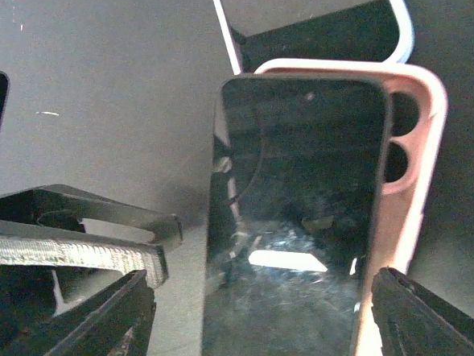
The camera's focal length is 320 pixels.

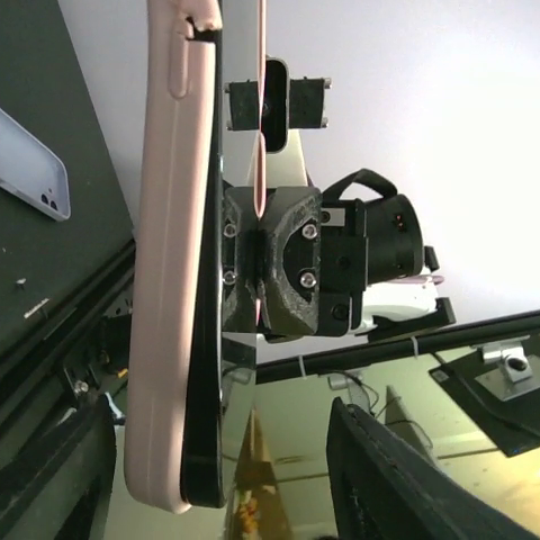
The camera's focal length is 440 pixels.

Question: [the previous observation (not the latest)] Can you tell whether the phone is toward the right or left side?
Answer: Right.

